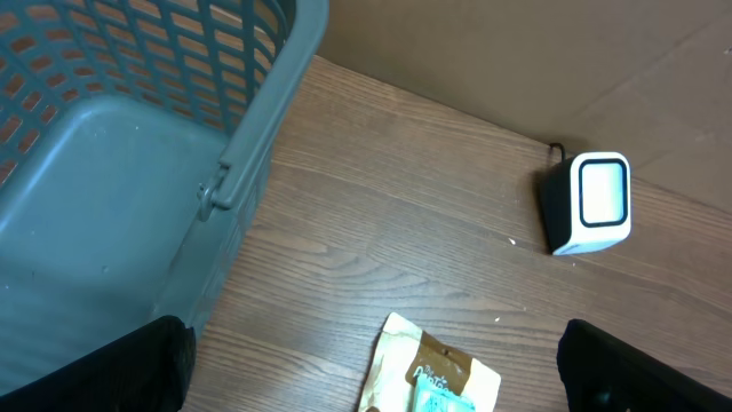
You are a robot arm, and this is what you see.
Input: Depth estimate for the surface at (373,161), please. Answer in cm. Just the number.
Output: 50.0
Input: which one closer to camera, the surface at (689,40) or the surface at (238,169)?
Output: surface at (238,169)
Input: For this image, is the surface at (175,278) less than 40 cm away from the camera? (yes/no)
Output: yes
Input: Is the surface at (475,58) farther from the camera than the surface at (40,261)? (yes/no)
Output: yes
